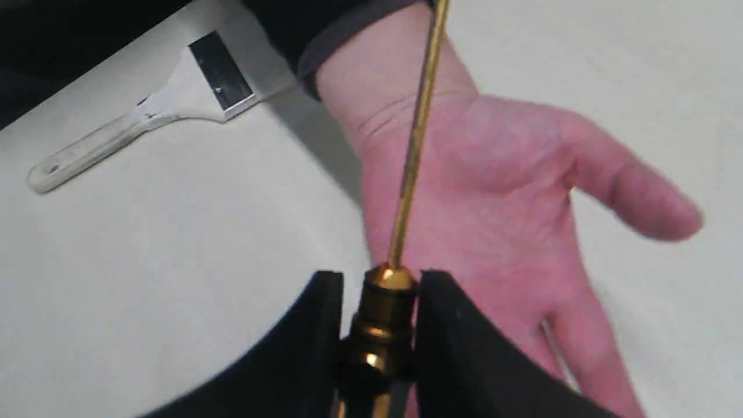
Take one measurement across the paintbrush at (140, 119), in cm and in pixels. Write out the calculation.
Physical span: about 19.5 cm
Endpoints: (26, 182), (237, 66)
Apparent span = sqrt((237 - 26)^2 + (182 - 66)^2) = 241 px
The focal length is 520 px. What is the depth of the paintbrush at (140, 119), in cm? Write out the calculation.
Distance from the camera = focal length * physical span / apparent span = 520 * 19.5 / 241 = 42.1 cm
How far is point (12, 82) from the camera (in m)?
0.457
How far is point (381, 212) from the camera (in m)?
0.211
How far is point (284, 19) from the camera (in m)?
0.239
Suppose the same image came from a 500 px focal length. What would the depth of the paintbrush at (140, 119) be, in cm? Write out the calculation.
Distance from the camera = focal length * physical span / apparent span = 500 * 19.5 / 241 = 40.5 cm
